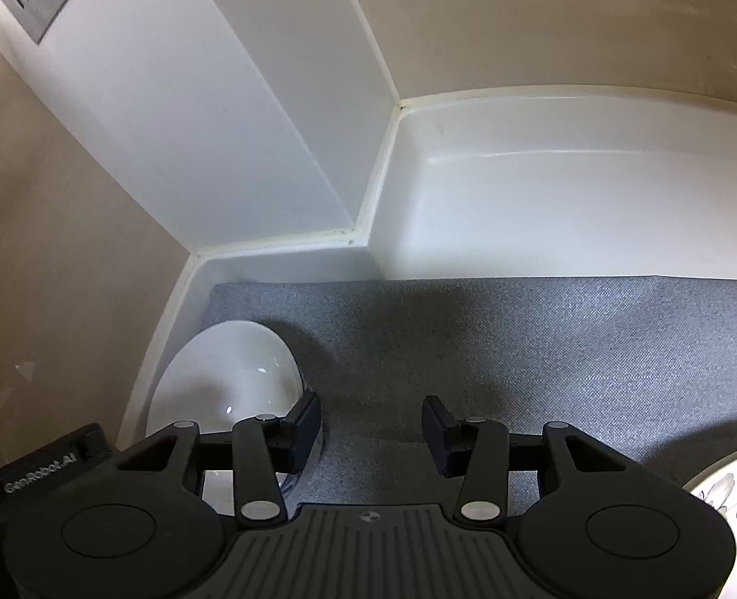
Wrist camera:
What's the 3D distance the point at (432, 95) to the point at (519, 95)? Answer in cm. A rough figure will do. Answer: Approximately 7 centimeters
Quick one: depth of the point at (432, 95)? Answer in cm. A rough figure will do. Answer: Approximately 27 centimeters
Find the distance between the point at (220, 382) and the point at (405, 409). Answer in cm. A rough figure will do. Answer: Approximately 10 centimeters
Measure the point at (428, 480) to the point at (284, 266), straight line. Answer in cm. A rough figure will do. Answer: Approximately 17 centimeters
